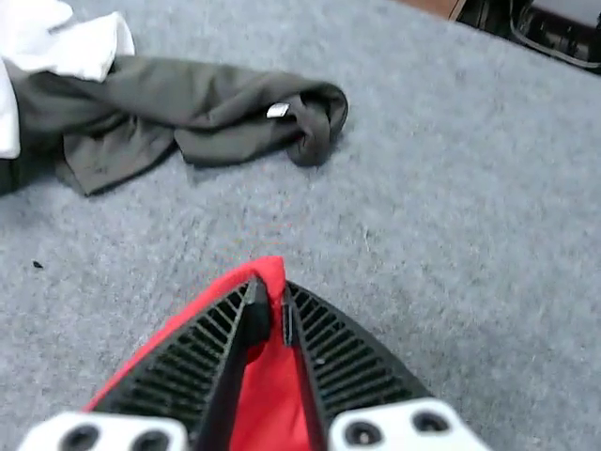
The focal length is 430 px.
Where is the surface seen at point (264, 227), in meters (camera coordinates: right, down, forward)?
(-0.018, 0.006, 0.318)

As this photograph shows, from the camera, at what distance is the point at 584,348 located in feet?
0.914

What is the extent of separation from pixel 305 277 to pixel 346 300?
3.2 centimetres

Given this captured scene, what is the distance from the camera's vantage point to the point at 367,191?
32.7cm

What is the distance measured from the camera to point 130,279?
30.0 centimetres

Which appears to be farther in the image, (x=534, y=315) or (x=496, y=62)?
(x=496, y=62)

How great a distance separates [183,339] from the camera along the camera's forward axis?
102mm

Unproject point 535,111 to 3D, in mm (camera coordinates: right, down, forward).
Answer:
(204, -89, 354)

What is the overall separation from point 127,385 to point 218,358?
0.019 meters

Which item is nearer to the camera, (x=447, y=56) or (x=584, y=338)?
(x=584, y=338)

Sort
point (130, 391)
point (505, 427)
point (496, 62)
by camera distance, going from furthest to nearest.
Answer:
1. point (496, 62)
2. point (505, 427)
3. point (130, 391)

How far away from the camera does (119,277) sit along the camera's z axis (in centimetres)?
30.0

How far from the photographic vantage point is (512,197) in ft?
1.063

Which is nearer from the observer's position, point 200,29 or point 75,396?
point 75,396

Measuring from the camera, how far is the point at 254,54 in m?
0.377

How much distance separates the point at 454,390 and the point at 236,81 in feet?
0.880

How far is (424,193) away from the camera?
0.327 meters

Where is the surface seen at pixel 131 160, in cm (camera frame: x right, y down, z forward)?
(-12.1, -4.6, 33.2)

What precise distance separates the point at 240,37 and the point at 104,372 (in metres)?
0.293

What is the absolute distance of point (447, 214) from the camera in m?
0.322

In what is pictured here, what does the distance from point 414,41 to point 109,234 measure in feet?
0.999

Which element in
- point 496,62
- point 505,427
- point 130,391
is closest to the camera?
point 130,391

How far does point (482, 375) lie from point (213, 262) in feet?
0.630
